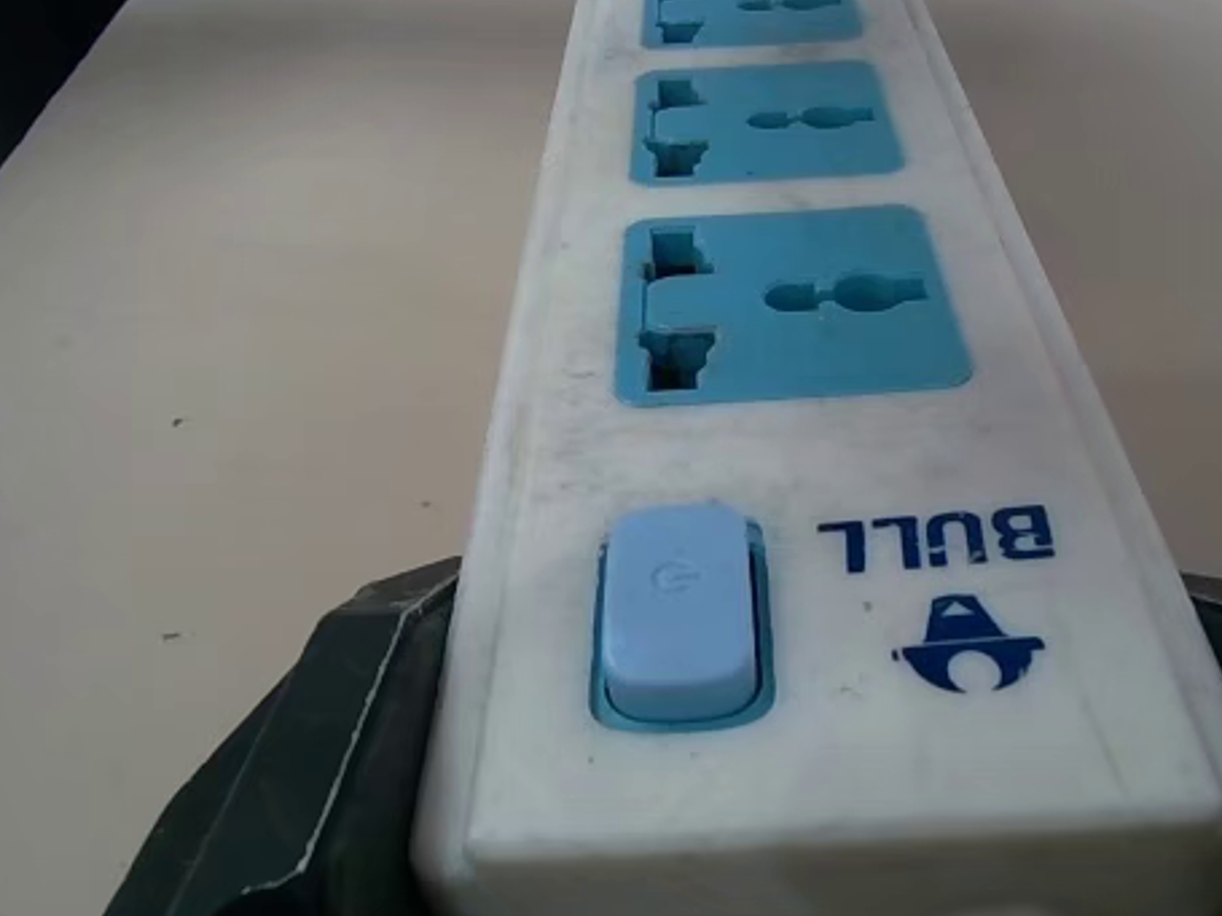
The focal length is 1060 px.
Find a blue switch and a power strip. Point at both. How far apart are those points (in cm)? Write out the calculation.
Blue switch: at (675, 648), depth ~ 6.9 cm
Power strip: at (836, 710), depth ~ 6.8 cm
Difference across the image ~ 1.1 cm
Depth difference = 6.9 - 6.8 = 0.1 cm
Distance = sqrt(difference across the image**2 + depth difference**2) = sqrt(1.1**2 + 0.1**2) = 1.1 cm
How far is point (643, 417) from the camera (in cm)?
8.9
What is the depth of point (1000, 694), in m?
0.068
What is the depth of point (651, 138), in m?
0.126
